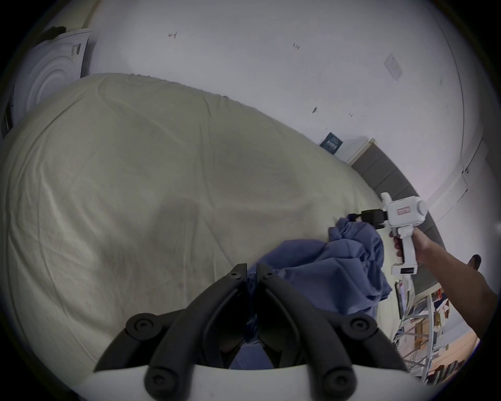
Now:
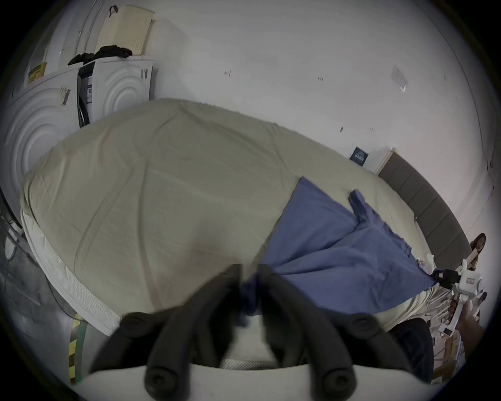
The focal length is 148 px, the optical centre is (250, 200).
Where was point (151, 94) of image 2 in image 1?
[84, 71]
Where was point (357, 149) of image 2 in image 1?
[330, 135]
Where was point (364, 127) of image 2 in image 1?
[342, 111]
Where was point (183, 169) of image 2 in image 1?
out of view
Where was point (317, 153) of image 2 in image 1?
[280, 141]
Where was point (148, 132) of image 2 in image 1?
out of view
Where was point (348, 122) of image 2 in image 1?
[324, 103]
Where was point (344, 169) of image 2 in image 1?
[316, 166]
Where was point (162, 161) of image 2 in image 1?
out of view
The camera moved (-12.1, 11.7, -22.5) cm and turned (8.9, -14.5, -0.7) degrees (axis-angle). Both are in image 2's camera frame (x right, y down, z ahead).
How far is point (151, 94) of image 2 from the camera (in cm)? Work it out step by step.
Same point in image 1: (84, 71)
Lens distortion: too large to triangulate
Depth by eye ≈ 89.7 cm
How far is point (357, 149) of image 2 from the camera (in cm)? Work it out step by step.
Same point in image 1: (330, 135)
Lens distortion: too large to triangulate
Depth by eye ≈ 106.7 cm
